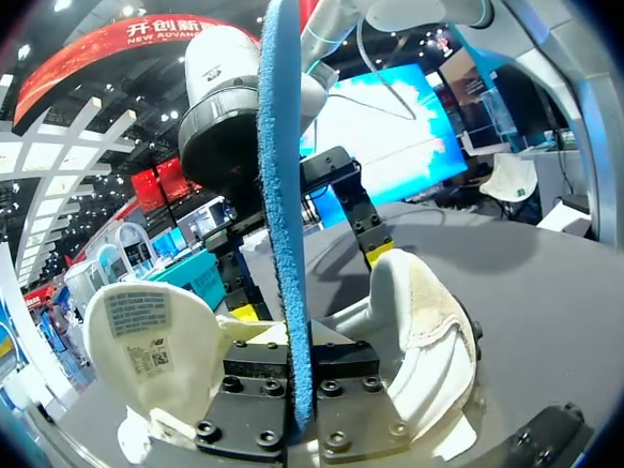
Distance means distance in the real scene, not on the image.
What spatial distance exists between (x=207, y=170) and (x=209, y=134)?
2.6 cm

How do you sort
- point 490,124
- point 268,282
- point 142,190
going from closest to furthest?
1. point 268,282
2. point 490,124
3. point 142,190

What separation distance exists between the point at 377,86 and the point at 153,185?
254.61 inches

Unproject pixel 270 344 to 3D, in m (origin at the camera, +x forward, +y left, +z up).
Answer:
(0.086, 0.017, -0.046)

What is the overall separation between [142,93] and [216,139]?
19.472 feet

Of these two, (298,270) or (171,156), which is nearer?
(298,270)

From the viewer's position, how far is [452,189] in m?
3.01

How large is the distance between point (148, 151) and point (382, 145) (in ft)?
21.92

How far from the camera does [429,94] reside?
78.23 inches

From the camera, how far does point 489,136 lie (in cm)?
326.6

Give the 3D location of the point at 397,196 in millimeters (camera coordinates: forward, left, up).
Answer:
(2294, -918, 405)

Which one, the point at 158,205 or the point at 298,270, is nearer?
the point at 298,270

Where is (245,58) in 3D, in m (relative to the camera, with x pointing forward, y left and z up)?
(0.158, 0.062, 0.165)

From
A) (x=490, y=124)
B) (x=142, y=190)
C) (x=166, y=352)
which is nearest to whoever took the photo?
(x=166, y=352)

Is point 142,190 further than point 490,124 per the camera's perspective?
Yes

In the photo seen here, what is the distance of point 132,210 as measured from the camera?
531.1 cm

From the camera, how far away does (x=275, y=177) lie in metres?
0.06

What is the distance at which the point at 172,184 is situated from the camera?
5719 mm

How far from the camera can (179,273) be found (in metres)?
0.43

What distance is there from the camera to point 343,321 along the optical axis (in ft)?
0.41

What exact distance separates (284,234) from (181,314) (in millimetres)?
80

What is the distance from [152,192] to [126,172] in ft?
4.12

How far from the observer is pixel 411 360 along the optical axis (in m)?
0.07
